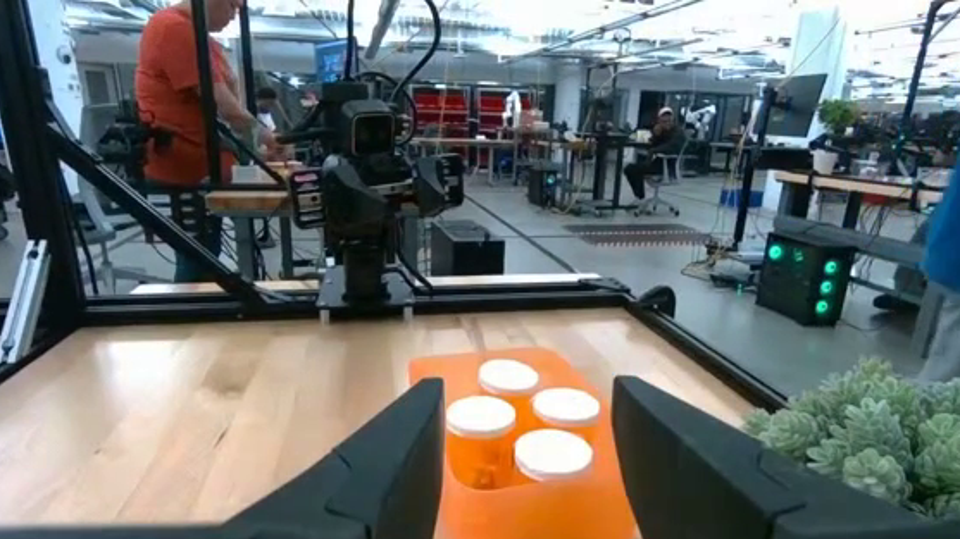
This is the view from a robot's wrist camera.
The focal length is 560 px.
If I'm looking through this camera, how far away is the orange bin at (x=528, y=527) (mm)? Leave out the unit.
312
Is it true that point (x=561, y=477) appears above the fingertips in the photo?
no
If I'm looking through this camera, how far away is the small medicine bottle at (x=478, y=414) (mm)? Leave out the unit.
375
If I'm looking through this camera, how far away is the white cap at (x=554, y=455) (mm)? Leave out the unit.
329
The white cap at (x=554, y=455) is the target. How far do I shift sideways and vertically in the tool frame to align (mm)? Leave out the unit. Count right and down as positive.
[29, 141]
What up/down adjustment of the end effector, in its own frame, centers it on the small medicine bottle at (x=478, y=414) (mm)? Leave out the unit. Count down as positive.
142
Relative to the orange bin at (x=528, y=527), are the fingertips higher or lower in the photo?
higher
